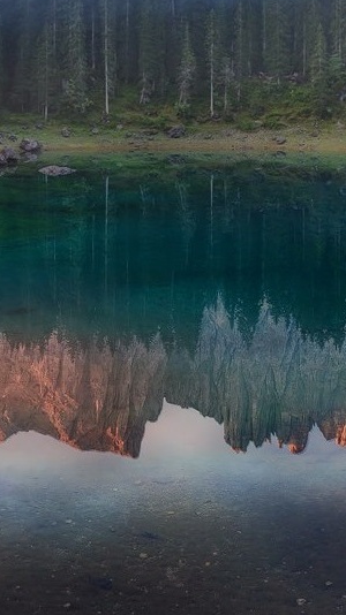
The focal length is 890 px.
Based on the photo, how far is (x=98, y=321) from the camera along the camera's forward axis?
125 feet

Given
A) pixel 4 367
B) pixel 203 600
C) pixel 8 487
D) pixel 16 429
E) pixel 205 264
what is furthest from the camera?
pixel 205 264

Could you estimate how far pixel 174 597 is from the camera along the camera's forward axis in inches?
701

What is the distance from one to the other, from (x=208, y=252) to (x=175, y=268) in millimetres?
5517

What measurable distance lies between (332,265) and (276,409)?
975 inches

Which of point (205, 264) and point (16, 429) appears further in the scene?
point (205, 264)

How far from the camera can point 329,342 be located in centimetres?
3577

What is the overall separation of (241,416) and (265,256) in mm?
27659

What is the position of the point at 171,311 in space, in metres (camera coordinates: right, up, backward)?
(-0.08, -0.15, -40.17)

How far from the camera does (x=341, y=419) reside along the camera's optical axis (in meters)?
27.3

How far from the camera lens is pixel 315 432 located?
1031 inches

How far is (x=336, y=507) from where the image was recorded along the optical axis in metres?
21.5

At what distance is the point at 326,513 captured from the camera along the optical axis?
2116 centimetres

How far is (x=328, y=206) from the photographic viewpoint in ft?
243

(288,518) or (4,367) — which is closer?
(288,518)

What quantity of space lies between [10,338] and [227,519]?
1662cm

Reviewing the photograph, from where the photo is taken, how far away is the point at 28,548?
1933 cm

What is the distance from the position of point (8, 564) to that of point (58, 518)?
211 cm

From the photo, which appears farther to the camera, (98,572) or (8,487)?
(8,487)

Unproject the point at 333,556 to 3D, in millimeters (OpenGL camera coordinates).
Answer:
(3315, -5082, -19173)

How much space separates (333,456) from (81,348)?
1233cm

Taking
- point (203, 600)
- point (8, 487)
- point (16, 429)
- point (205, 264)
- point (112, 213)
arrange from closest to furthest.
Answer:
1. point (203, 600)
2. point (8, 487)
3. point (16, 429)
4. point (205, 264)
5. point (112, 213)

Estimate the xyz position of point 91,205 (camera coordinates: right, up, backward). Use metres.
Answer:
(-6.76, 8.47, -73.71)
